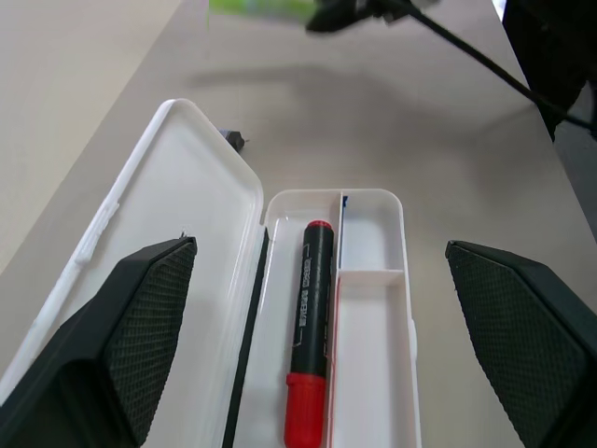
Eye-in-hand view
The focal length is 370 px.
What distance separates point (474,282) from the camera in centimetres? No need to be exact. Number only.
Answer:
9
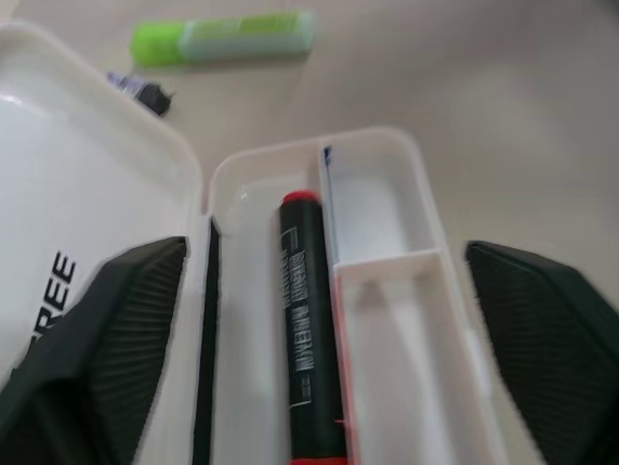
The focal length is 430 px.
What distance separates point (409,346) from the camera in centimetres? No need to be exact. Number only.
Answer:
14
